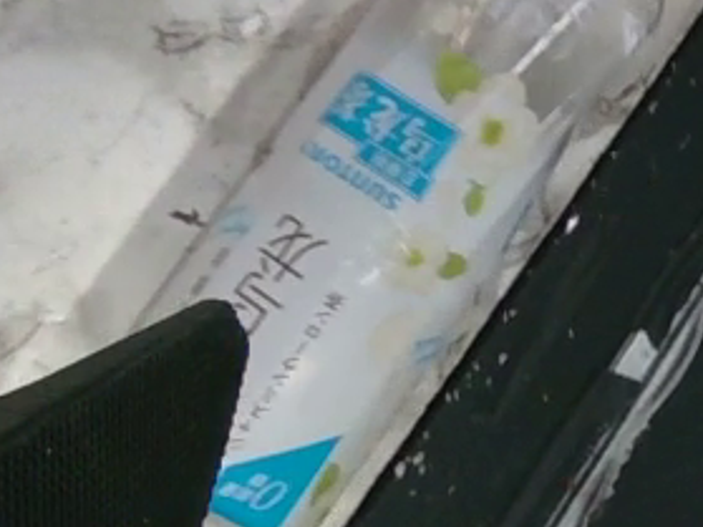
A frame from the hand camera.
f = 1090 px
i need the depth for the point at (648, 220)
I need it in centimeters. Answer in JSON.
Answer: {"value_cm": 36}
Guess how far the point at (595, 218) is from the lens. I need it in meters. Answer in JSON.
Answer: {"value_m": 0.35}
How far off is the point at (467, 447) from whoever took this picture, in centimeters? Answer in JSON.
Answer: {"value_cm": 35}
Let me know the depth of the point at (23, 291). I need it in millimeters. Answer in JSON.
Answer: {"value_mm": 297}
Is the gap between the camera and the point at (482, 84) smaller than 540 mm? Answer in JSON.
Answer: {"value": true}
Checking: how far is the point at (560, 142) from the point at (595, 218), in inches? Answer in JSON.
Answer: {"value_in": 3}
